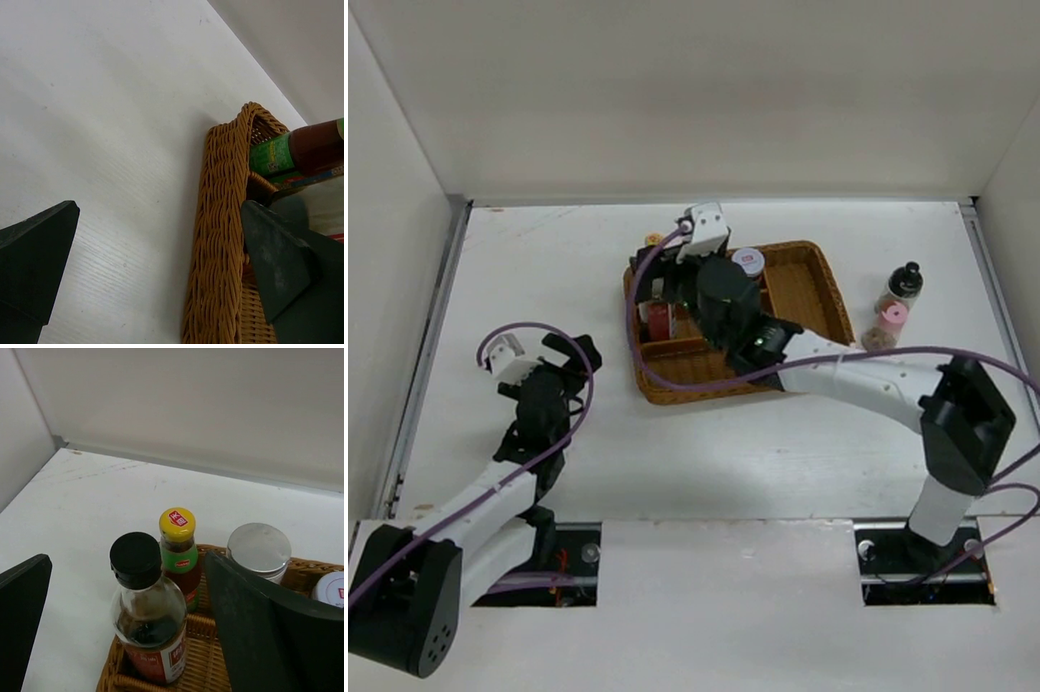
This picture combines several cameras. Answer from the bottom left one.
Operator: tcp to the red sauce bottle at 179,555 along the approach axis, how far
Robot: Approximately 7.0 centimetres.
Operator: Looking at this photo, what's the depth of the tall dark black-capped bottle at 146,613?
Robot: Approximately 20.6 centimetres.
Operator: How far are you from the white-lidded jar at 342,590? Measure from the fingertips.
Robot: Approximately 25.8 centimetres.
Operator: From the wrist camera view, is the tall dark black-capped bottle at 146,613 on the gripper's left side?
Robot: No.
